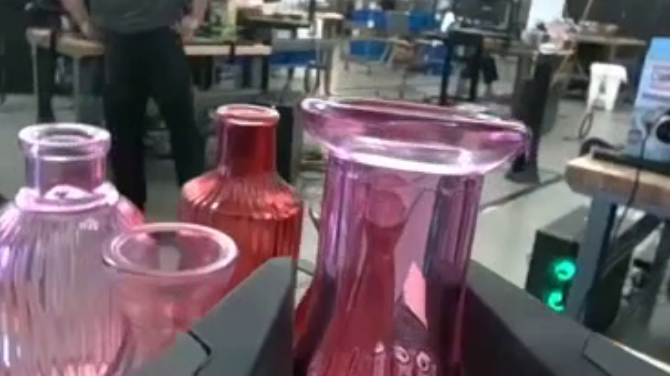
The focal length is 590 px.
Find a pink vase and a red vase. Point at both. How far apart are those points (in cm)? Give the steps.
Pink vase: at (172, 258), depth: about 17.0 cm
Red vase: at (241, 199), depth: about 26.7 cm
Difference in the image plane: about 1.6 cm
Depth difference = 26.7 - 17.0 = 9.7 cm
Straight-line distance = sqrt(difference in the image plane^2 + depth difference^2) = sqrt(1.6^2 + 9.7^2) = 9.8 cm
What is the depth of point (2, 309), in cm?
20.0
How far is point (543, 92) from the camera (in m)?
4.378
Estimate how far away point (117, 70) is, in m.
2.640
